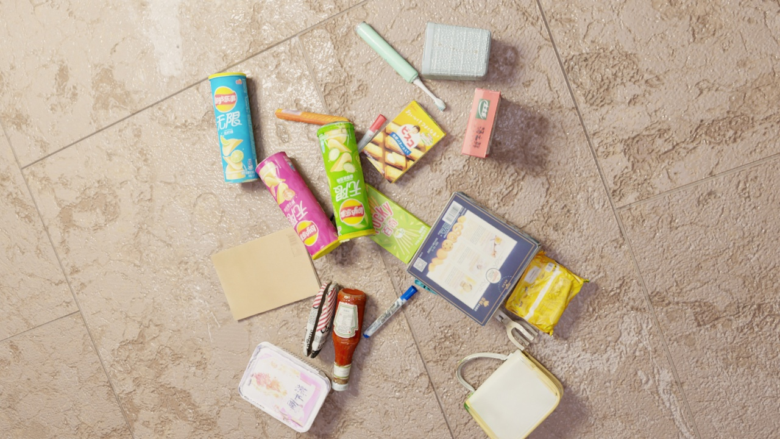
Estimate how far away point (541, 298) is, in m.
1.002
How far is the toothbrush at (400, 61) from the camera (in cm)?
103.3
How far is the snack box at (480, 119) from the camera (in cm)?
96.7
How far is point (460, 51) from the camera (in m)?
0.935
